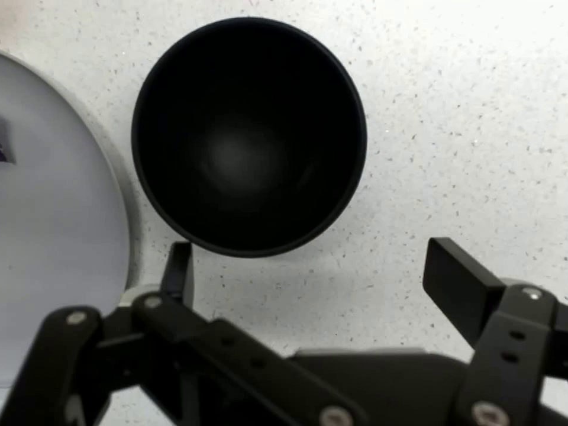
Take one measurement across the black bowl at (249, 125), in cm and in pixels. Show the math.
True size ≈ 12.1 cm
Edges: (132, 137), (366, 137)
Size in pixels = 366 − 132 = 234 px
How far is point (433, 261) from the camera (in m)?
0.15
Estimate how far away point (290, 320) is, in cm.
30.3
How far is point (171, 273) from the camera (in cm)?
13.4
